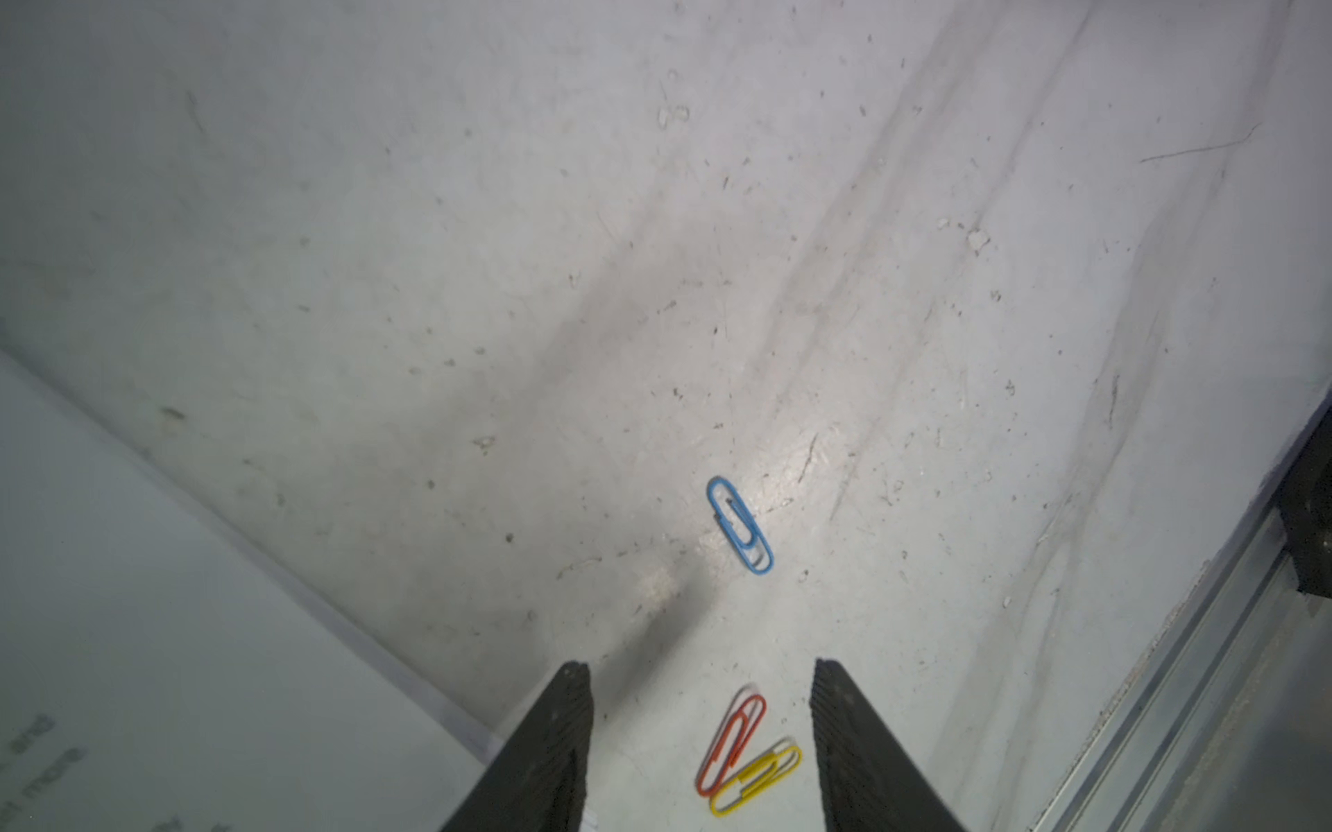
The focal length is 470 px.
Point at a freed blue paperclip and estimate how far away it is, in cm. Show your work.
Pixel: (760, 564)
Edge pixels: (711, 479), (767, 571)
Size in the image = √((767 - 711)² + (571 - 479)²) = 108 px
Actual size ≈ 2.9 cm
Distance = focal length · actual size / size in the image = 470 · 2.9 / 108 = 12.6 cm
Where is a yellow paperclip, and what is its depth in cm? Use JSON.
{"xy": [774, 764], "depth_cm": 13.0}
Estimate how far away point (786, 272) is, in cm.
12.4
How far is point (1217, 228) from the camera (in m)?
0.20
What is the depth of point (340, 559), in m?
0.09
